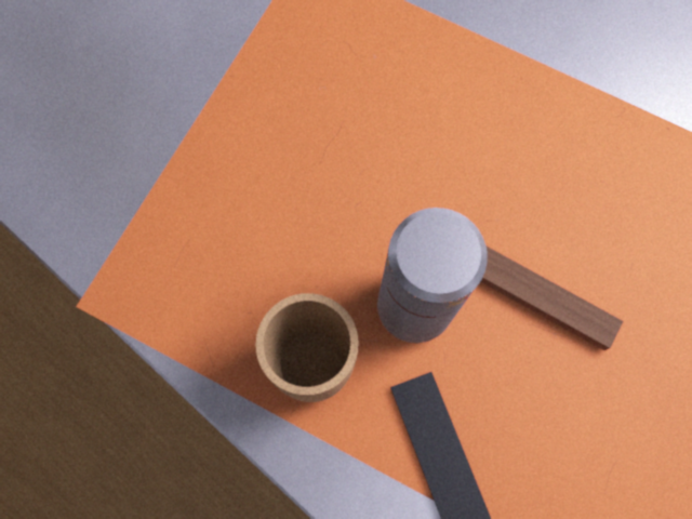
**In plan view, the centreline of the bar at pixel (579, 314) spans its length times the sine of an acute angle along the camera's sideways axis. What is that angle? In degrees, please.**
61

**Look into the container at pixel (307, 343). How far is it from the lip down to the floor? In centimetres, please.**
8.3

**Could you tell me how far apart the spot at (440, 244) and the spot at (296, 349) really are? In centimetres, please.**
16.0

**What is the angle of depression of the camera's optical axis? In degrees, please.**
74

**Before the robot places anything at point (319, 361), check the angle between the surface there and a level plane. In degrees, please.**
0

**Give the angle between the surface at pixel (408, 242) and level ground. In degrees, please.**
0

